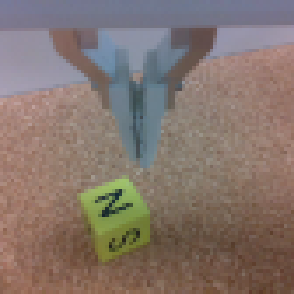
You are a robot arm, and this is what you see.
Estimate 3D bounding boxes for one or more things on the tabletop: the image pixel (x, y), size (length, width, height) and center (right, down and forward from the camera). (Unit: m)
yellow letter cube: [117, 218], [0.037, 0.034, 0.038], [-0.022, 0.050, 0.248] m

